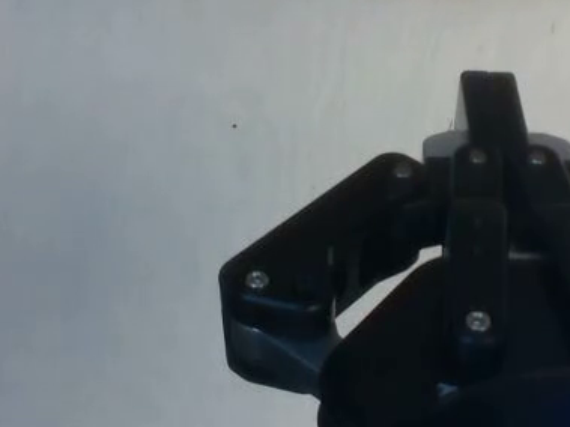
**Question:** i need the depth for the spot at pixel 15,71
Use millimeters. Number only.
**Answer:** 512

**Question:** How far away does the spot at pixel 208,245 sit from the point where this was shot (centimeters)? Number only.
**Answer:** 54.3

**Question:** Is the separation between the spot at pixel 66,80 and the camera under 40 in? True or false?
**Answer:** true

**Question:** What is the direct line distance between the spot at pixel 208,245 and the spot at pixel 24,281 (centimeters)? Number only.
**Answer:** 11.2

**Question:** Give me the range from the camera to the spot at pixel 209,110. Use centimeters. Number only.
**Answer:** 51.3

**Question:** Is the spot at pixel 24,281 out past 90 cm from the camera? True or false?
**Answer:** false

